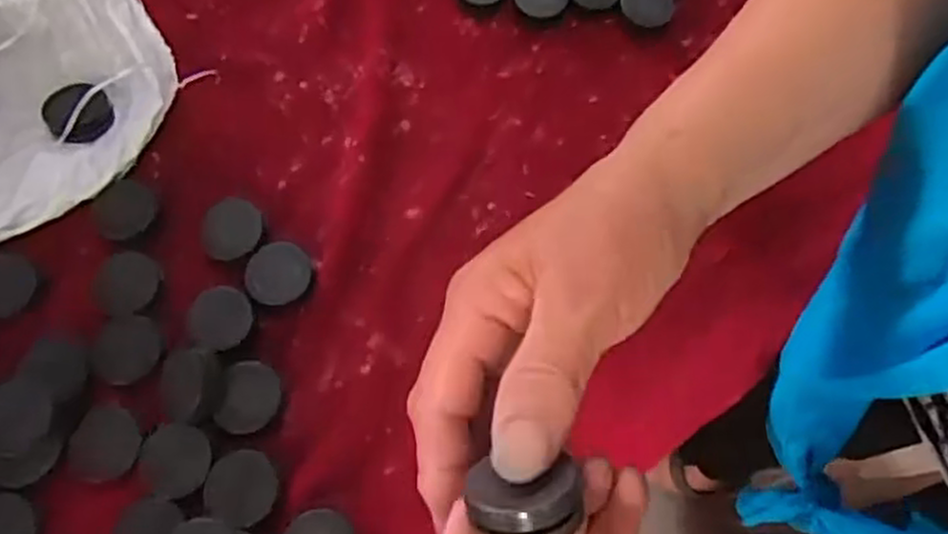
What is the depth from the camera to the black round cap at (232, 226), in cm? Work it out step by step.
Edge pixels: (231, 196), (231, 263)
True size across the view ~ 3.5 cm
Size in the image = 263 - 196 = 67 px
Focal length ~ 760 px
Distance = focal length * true size / size in the image = 760 * 3.5 / 67 = 39.7 cm
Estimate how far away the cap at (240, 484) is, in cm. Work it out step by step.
Edge pixels: (242, 448), (242, 530)
True size across the view ~ 3.7 cm
Size in the image = 530 - 448 = 82 px
Distance = focal length * true size / size in the image = 760 * 3.7 / 82 = 34.3 cm
